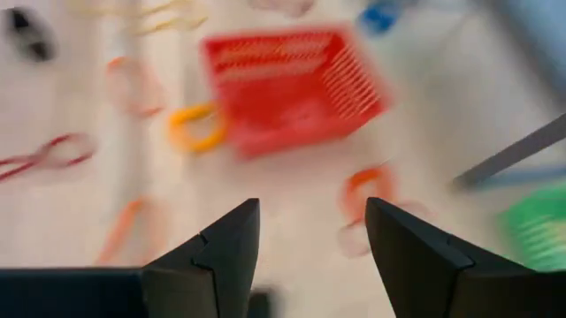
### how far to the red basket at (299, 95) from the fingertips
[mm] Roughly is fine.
around 231 millimetres

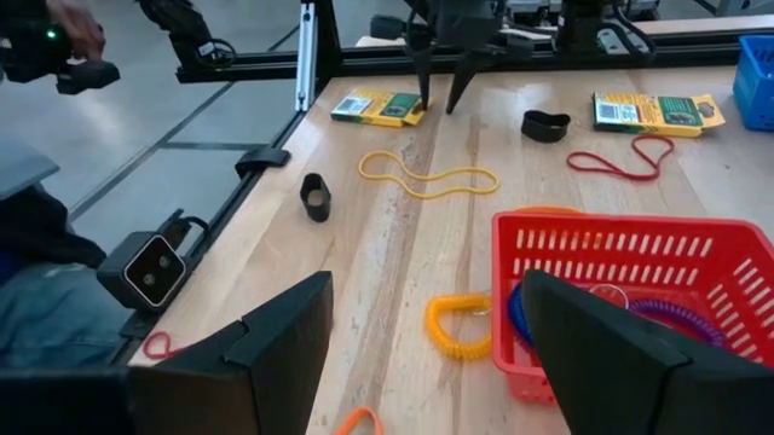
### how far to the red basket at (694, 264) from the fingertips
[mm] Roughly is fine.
around 237 millimetres

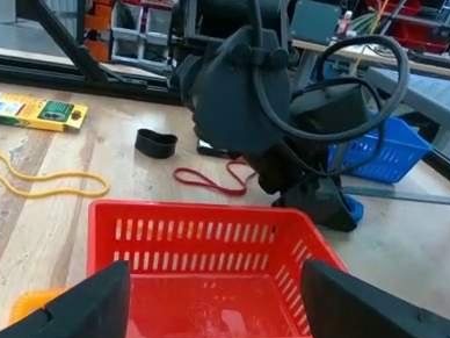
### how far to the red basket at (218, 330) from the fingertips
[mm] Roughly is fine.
around 147 millimetres

